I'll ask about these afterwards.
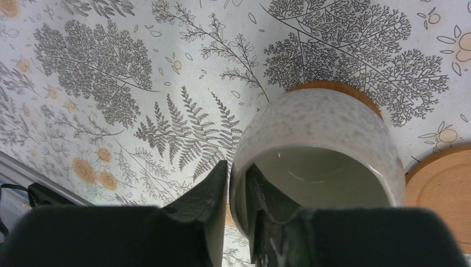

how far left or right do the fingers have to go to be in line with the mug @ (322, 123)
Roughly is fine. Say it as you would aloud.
Four centimetres right

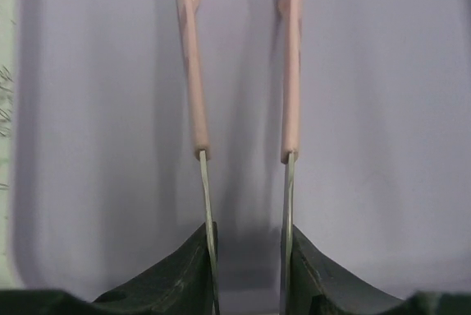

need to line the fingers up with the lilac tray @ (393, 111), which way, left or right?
Right

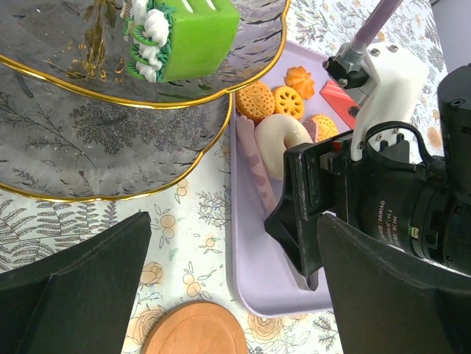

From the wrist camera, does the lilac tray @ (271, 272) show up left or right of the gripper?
Right

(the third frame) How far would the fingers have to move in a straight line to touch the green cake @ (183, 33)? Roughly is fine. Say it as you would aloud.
Eight centimetres

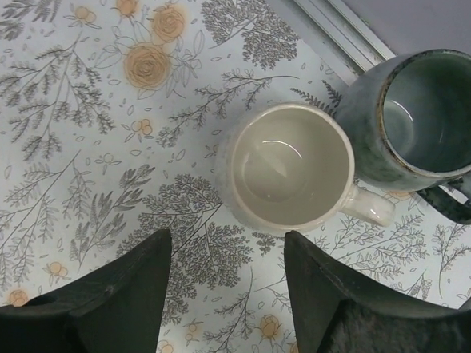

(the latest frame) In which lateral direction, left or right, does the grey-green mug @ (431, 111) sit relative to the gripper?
Right

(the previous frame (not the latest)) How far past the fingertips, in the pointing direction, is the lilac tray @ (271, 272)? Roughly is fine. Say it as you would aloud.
Five centimetres

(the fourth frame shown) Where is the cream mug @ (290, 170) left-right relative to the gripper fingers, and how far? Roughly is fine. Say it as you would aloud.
Five centimetres right

